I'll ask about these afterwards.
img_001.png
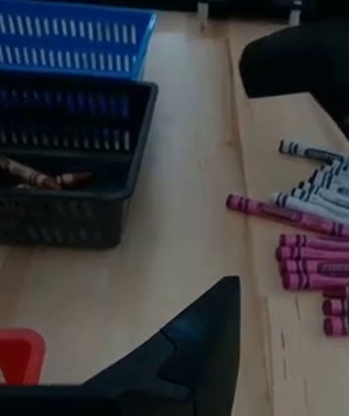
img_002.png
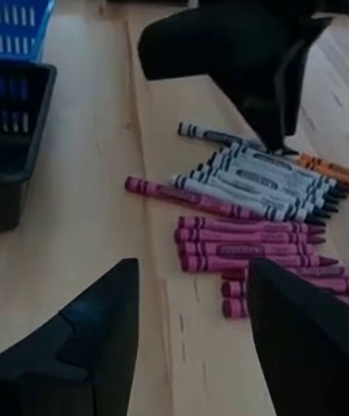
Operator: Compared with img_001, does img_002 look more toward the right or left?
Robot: Right
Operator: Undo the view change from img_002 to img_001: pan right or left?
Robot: Right
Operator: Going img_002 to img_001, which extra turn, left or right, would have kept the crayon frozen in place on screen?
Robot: Right
